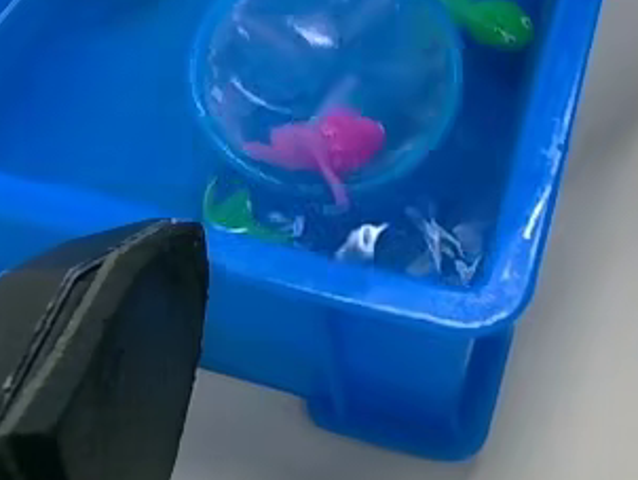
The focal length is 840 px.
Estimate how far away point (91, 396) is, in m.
0.063
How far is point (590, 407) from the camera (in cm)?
22.5
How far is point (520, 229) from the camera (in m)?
0.174
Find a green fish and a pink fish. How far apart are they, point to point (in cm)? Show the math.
Green fish: at (497, 22), depth ≈ 27.6 cm
Pink fish: at (332, 146), depth ≈ 23.0 cm
Offset across the image ≈ 7.0 cm
Depth offset = 27.6 − 23.0 = 4.6 cm
Straight-line distance = √(offset across the image² + depth offset²) = √(7.0² + 4.6²) = 8.4 cm
